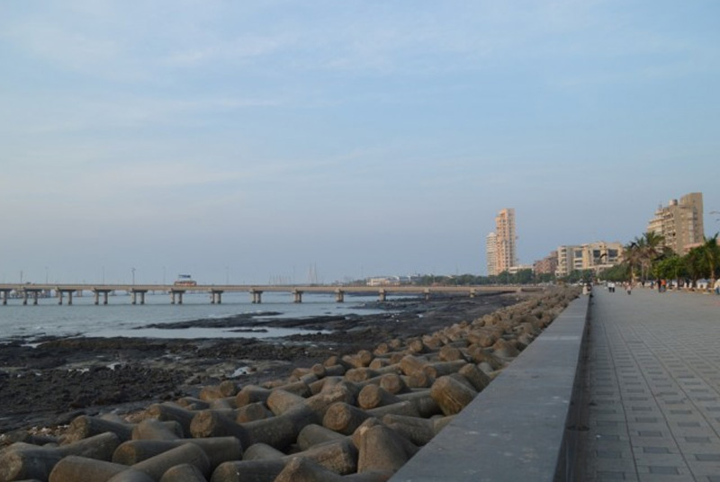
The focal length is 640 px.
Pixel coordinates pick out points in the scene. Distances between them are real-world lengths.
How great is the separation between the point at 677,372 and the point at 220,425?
657 cm

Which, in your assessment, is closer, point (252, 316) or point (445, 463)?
point (445, 463)

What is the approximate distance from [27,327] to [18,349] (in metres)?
23.8

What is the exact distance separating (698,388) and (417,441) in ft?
14.5

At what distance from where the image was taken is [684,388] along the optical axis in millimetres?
7422

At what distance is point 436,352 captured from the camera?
1099 cm

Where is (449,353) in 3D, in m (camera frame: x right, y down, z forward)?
(1.27, 1.60, 9.09)

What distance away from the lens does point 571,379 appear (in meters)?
5.45

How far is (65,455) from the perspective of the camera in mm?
4418

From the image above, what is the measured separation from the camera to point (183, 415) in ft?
19.0

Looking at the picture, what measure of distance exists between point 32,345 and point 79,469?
33.1 m

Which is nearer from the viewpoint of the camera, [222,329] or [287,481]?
[287,481]

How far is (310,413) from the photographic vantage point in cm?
545

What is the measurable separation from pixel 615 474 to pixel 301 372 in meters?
6.49

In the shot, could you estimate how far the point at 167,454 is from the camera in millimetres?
3957

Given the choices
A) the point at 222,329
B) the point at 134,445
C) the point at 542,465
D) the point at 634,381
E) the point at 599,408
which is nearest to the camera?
the point at 542,465

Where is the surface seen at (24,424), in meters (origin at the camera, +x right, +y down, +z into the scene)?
(-5.92, 3.25, 11.32)

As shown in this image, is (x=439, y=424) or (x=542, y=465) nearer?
(x=542, y=465)

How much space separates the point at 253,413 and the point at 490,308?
53.8m

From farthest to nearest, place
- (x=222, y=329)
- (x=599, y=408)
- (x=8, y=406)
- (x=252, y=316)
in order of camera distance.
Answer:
1. (x=252, y=316)
2. (x=222, y=329)
3. (x=8, y=406)
4. (x=599, y=408)

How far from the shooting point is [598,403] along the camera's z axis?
6.65 meters

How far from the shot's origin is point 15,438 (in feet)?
20.4

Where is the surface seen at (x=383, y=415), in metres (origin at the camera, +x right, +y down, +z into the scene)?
(0.20, 1.46, 5.39)
